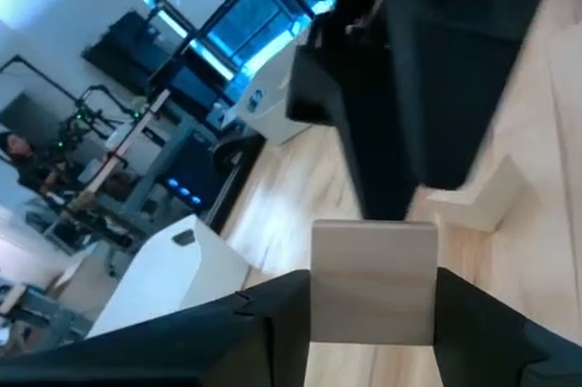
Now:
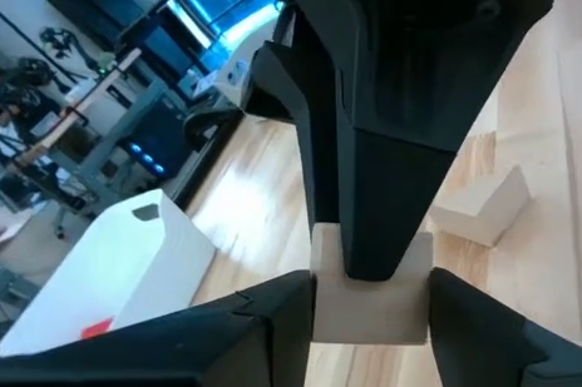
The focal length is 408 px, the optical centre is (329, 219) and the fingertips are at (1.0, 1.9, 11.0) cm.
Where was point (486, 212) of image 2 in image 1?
[481, 199]
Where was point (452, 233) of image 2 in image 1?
[455, 224]
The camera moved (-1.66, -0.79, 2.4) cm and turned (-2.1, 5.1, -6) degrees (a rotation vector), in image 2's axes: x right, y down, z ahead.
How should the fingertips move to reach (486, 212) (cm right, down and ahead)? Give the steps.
Same point in image 1: (481, 199)
Lens distortion: small
With the camera's turn undone = (481, 199) rotated by (2.1, -5.1, 6) degrees = (443, 199)
Parallax in x = 443 - 486 = -43 px
Pixels from centre = 443 - 329 = 114 px
Depth = (focal length × move right - pixels from centre × move ahead) / parallax = (408 × (-1.66) - 114 × 2.4) / (-43) = (-677.28 - 273.6) / (-43) = -950.88 / (-43) = 22.1 cm
Right of the camera = (x - centre x) × depth / focal length = (486 - 329) × 22.1 / 408 = 8.5 cm
Down from the camera = (y - centre y) × depth / focal length = (212 - 219) × 22.1 / 408 = -0.4 cm
From the fingertips = (right, down, depth) - fingertips = (8.5, -0.4, 22.1) - (1.0, 1.9, 11.0) = (7.5, -2.3, 11.1) cm
Between the fingers? no
